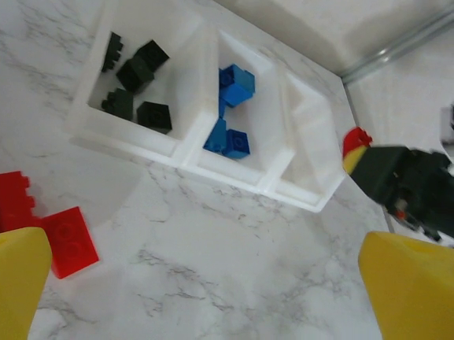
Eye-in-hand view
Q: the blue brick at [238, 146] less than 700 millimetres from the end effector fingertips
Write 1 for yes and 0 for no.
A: 1
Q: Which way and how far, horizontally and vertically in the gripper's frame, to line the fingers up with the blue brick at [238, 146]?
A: 41 millimetres right, 120 millimetres down
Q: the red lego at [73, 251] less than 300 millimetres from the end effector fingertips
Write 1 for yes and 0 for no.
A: 1
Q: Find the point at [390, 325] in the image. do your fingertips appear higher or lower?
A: higher
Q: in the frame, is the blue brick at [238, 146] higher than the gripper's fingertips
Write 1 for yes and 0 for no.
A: 1
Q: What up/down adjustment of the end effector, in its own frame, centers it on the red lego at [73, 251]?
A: 113 millimetres down
